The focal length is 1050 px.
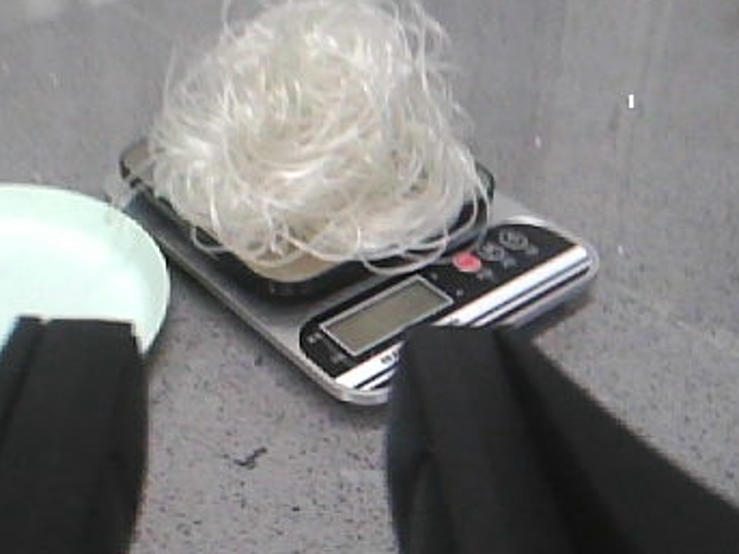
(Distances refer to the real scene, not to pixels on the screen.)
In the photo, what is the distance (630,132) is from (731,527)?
1.825ft

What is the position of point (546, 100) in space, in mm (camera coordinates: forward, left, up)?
(644, -107, 107)

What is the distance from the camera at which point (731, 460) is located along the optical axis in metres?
0.407

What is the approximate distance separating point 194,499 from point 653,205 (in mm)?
288

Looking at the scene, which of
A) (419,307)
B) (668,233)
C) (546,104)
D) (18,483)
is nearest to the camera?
(18,483)

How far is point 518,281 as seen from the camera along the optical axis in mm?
455

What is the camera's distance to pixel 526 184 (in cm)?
56.4

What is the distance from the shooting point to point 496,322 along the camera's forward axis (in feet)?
1.425

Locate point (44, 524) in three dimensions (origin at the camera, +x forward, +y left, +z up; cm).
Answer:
(8.2, 2.5, -1.9)

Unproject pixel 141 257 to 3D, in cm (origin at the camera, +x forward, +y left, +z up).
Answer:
(47.2, 10.3, 0.8)

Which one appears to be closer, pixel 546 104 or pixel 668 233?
pixel 668 233

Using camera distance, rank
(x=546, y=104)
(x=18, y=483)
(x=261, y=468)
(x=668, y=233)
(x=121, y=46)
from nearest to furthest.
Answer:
(x=18, y=483)
(x=261, y=468)
(x=668, y=233)
(x=546, y=104)
(x=121, y=46)

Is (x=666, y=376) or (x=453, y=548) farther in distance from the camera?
(x=666, y=376)

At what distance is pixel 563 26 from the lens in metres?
0.738

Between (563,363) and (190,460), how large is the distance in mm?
157

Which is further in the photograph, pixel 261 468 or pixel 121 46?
pixel 121 46

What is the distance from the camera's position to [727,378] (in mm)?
443

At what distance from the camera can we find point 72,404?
0.096m

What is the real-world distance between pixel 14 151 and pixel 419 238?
0.260 meters

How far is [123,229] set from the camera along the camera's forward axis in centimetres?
48.3

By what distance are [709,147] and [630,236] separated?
110 millimetres

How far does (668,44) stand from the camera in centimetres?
71.7
